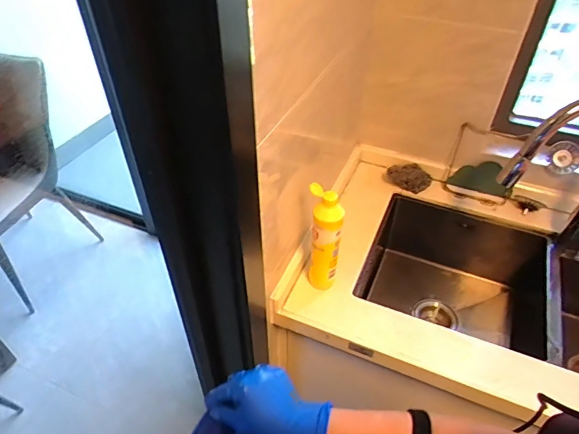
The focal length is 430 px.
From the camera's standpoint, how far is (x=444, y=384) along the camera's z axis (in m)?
0.769

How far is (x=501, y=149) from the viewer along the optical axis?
1058mm

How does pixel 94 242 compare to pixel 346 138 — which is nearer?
pixel 346 138

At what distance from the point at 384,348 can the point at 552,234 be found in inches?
21.24

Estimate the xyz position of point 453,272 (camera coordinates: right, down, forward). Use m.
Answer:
(0.453, 0.152, 1.179)

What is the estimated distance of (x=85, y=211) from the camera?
2009 millimetres

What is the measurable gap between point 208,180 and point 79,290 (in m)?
1.579

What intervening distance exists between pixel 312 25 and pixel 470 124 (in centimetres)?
45.7

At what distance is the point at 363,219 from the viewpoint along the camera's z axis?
1.277 meters

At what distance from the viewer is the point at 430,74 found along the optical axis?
1.012 m

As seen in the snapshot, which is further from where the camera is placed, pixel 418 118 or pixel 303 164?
pixel 303 164

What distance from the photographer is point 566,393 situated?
718 millimetres

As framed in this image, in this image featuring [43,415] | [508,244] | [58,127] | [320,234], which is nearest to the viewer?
[320,234]

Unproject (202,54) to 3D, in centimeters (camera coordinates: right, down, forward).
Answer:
(-8.5, -15.7, 41.3)

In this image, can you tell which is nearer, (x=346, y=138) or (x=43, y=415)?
(x=346, y=138)

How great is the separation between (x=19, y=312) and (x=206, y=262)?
1.501 meters

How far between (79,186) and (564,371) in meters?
1.992

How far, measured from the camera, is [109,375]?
1.561 meters

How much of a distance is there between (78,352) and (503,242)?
1497 mm

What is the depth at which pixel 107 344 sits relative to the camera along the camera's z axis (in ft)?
5.352

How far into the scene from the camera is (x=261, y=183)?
0.839m

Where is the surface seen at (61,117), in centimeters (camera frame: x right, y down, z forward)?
(-105.9, -46.3, 198.6)

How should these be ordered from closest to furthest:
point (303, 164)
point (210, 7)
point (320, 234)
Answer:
point (210, 7) → point (320, 234) → point (303, 164)
